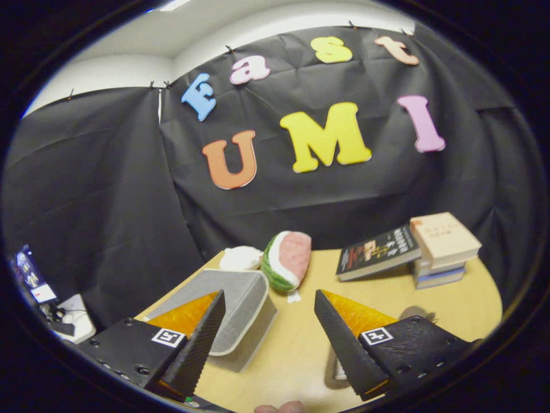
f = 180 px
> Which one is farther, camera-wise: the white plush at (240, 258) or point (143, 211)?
point (143, 211)
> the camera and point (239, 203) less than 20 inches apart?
no
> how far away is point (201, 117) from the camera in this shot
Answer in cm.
93.1 centimetres
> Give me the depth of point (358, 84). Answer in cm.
59.1 centimetres
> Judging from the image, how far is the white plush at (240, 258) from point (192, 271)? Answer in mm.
713 millimetres
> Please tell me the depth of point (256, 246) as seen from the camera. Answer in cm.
100.1 centimetres
